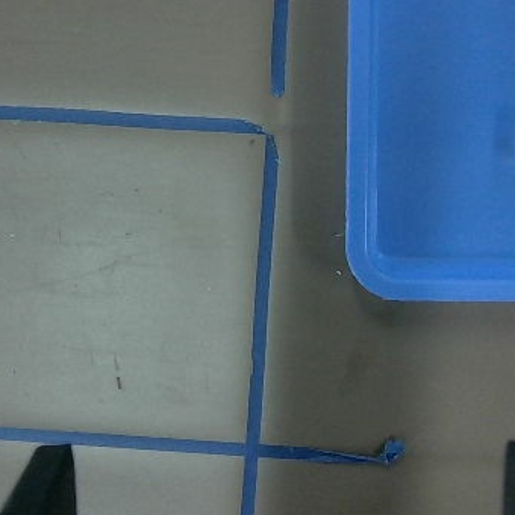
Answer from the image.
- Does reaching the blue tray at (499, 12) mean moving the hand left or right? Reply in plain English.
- Looks like right.
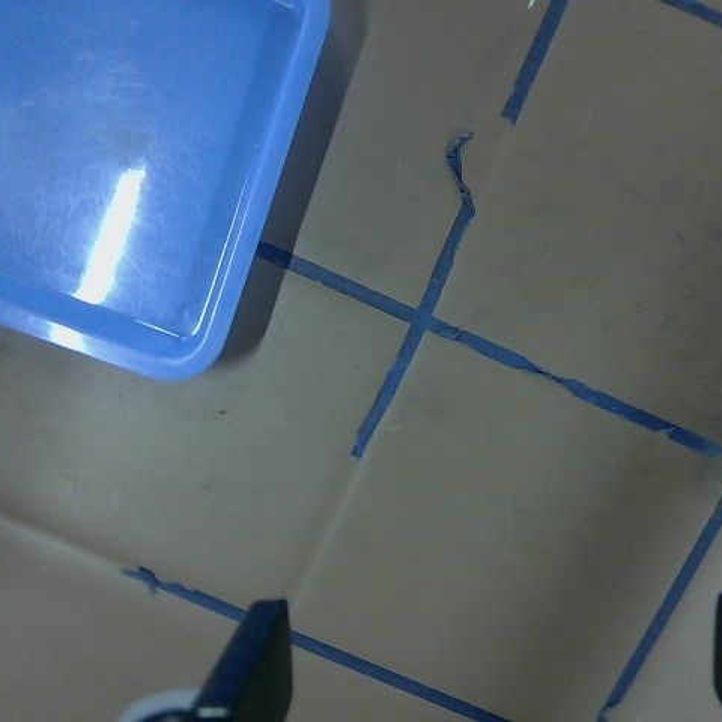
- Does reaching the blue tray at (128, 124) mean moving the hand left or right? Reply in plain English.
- Looks like left.
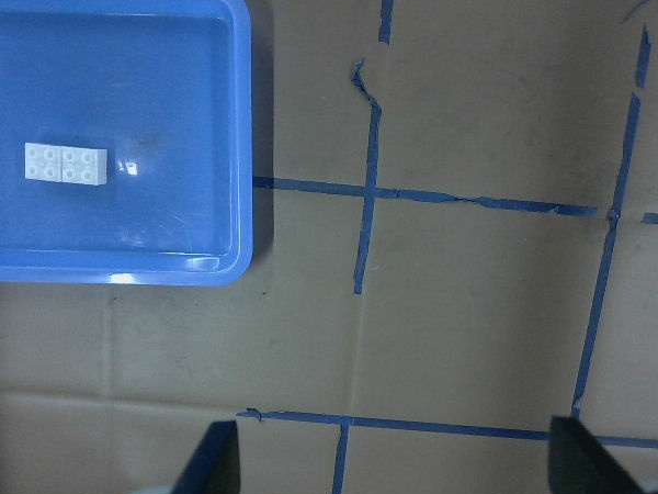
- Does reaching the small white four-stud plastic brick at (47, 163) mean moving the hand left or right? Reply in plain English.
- Looks like left.
